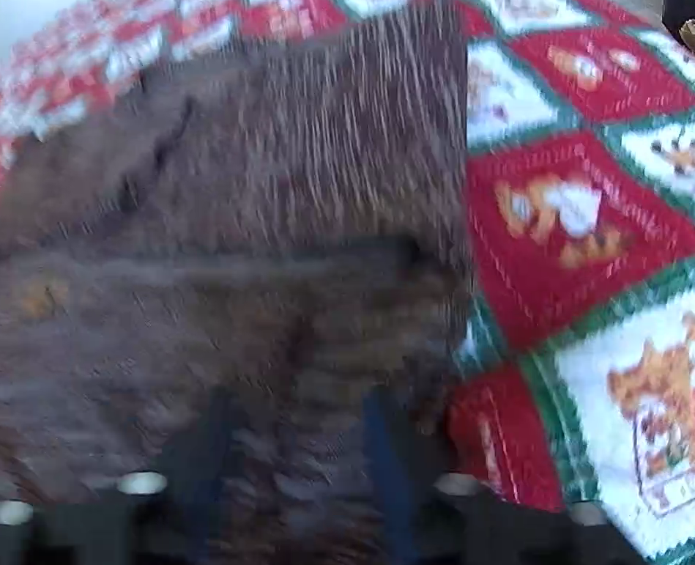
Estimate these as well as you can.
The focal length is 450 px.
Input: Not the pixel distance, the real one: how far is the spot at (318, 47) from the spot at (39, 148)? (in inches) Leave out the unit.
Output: 12.2
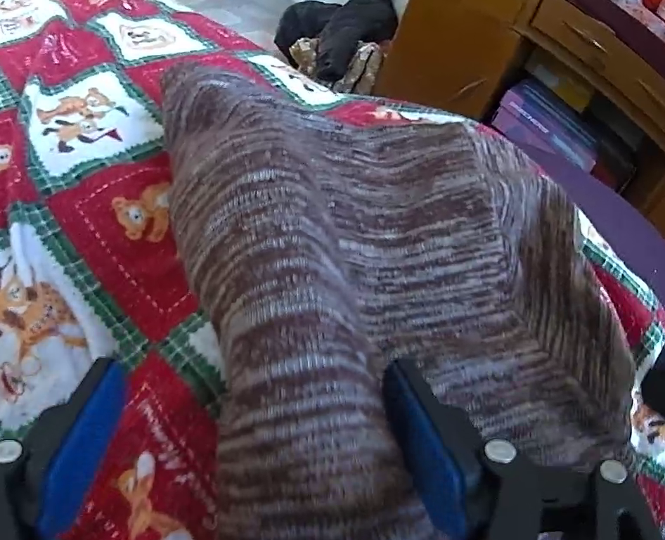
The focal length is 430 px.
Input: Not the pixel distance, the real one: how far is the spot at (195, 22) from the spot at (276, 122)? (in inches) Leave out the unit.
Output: 10.6
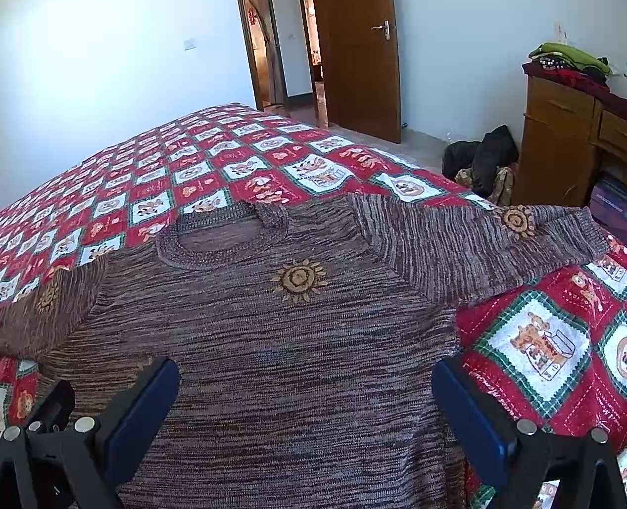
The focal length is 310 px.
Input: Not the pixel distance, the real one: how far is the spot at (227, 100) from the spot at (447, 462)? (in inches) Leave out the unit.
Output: 98.8
